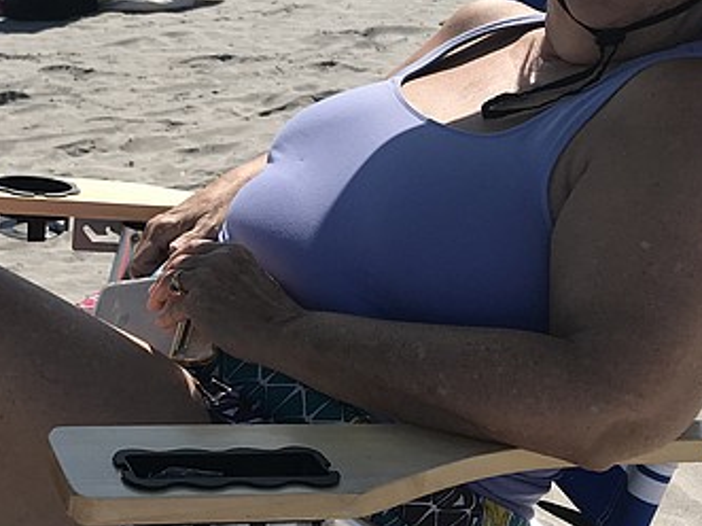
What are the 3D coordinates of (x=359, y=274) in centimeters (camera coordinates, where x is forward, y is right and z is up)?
(180, 1, -1)

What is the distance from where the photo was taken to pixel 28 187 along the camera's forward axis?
8.17 ft

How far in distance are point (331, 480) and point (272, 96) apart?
439 centimetres

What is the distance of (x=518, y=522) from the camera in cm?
192

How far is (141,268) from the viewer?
7.46 feet

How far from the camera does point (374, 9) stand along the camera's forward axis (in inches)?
283

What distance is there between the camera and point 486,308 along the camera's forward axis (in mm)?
1714

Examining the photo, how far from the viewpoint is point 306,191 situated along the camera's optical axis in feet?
6.28

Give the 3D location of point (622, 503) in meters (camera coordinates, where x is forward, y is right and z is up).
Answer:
(1.91, 0.36, -0.32)

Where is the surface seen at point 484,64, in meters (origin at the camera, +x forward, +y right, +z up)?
(2.14, 0.20, 0.30)

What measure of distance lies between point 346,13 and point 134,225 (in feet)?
15.9

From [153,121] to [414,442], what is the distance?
13.4 ft

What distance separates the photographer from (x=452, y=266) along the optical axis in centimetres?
173

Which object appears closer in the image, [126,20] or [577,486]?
[577,486]

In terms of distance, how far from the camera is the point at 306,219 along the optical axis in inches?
73.8

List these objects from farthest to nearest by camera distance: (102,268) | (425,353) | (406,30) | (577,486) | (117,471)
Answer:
(406,30), (102,268), (577,486), (425,353), (117,471)

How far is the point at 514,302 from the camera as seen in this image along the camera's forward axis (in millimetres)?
1703

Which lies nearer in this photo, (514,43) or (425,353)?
(425,353)

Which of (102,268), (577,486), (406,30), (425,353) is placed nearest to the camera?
(425,353)

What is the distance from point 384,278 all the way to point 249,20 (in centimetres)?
567

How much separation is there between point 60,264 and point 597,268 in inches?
107

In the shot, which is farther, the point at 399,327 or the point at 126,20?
the point at 126,20

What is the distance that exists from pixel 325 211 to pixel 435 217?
0.56 ft
